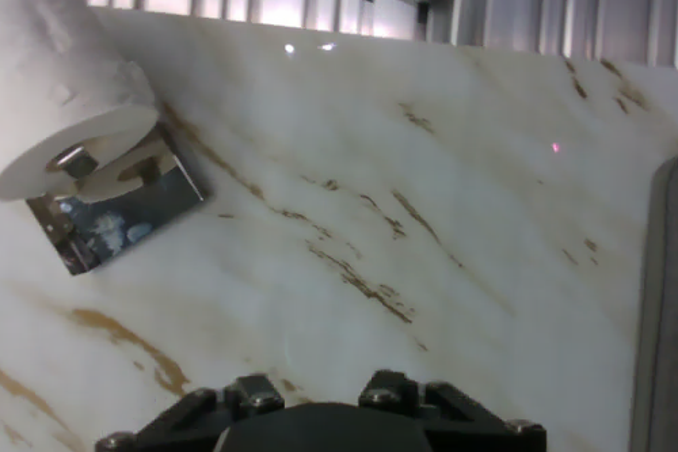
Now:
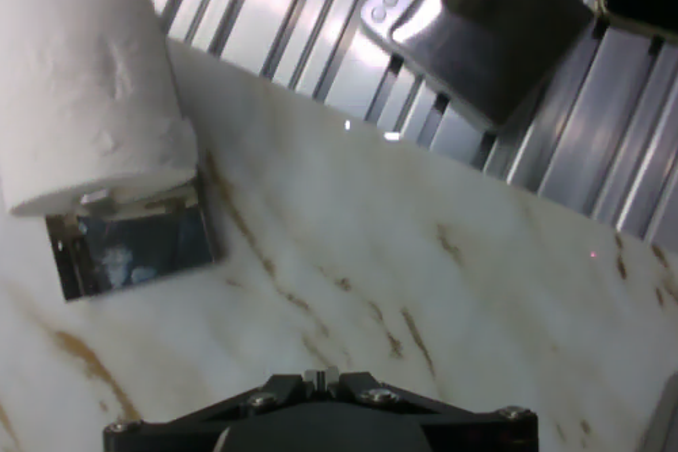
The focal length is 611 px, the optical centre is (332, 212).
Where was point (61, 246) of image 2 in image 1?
[52, 228]
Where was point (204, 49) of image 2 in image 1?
[127, 7]
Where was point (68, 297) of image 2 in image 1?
[74, 274]
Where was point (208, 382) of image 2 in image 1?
[231, 314]
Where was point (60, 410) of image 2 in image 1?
[100, 384]
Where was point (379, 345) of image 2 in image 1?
[380, 230]
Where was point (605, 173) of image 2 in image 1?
[539, 7]
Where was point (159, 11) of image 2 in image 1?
out of view
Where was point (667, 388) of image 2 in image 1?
[653, 186]
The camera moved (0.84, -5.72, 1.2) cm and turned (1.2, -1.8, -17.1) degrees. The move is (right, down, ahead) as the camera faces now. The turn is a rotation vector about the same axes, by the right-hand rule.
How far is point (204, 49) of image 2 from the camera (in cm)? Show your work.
Match in image 1: (127, 7)
Lens distortion: small
With the camera's turn undone = (127, 7) rotated by (-1.2, 1.8, 17.1) degrees = (215, -25)
Shift in y = -25 - 49 = -74 px
Pixels from centre = -25 - 212 = -237 px
Depth = (focal length · move down - pixels from centre · move ahead) / shift = (611 · (-5.72) - (-237) · 1.2) / (-74) = (-3494.92 - (-284.4)) / (-74) = -3210.52 / (-74) = 43.4 cm
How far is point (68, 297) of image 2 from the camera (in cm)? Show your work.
Match in image 1: (74, 274)
Lens distortion: small
With the camera's turn undone = (74, 274) rotated by (-1.2, 1.8, 17.1) degrees = (87, 211)
Shift in y = 211 - 297 = -86 px
Pixels from centre = 211 - 212 = -1 px
Depth = (focal length · move down - pixels from centre · move ahead) / shift = (611 · (-5.72) - (-1) · 1.2) / (-86) = (-3494.92 - (-1.2)) / (-86) = -3493.72 / (-86) = 40.6 cm
